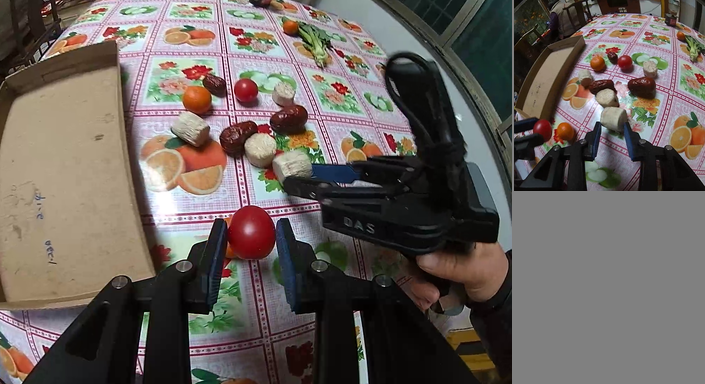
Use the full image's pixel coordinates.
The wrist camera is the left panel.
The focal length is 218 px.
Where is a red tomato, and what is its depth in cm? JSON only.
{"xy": [251, 232], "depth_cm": 11.6}
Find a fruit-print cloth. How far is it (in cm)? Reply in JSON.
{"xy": [191, 37], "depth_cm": 31.5}
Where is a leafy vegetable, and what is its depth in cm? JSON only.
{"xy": [314, 41], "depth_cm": 36.3}
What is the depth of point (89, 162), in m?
0.178
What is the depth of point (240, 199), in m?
0.210
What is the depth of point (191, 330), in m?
0.144
